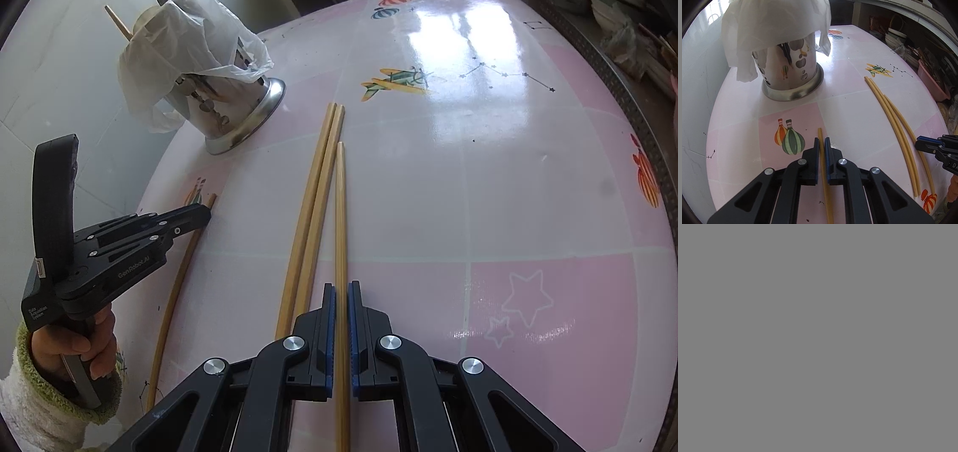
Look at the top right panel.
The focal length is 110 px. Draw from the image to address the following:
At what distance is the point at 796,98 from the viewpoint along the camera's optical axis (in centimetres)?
16.1

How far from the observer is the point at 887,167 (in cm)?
11.1

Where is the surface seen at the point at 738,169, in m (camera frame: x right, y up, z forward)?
(-0.121, -0.080, 0.107)

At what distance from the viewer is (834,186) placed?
104 mm

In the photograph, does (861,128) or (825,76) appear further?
(825,76)

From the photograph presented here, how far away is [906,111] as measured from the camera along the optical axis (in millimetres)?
150

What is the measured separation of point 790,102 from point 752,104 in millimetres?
75

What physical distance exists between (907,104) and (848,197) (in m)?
0.204

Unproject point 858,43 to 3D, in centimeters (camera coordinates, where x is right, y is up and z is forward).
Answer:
(12.2, 23.2, 26.6)

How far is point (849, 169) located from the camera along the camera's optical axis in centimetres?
6.9

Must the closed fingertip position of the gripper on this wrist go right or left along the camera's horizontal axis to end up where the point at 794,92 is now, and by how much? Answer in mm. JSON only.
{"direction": "left", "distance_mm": 38}

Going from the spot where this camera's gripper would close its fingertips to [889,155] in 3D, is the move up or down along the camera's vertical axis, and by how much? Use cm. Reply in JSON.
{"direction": "down", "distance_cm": 2.0}

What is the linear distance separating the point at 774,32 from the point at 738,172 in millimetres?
179

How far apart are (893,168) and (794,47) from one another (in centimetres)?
20.1

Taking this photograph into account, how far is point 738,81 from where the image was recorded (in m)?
0.193

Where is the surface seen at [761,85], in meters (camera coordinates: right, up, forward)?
(-0.115, 0.060, 0.180)

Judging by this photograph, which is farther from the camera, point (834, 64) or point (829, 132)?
point (834, 64)

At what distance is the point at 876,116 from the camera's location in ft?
0.480

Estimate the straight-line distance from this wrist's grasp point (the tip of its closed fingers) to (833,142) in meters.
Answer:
0.017

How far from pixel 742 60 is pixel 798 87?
97 millimetres

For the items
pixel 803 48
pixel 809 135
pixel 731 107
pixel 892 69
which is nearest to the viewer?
pixel 803 48

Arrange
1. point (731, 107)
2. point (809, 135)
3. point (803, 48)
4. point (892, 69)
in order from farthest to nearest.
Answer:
point (892, 69) → point (731, 107) → point (809, 135) → point (803, 48)

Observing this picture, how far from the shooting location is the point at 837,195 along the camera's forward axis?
99 mm

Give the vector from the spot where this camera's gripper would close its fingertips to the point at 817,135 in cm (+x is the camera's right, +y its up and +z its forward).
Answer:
(-0.4, 1.0, 0.5)

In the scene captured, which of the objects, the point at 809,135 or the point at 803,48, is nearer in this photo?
the point at 803,48

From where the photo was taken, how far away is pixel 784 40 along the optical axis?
71 millimetres

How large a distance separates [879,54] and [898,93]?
157mm
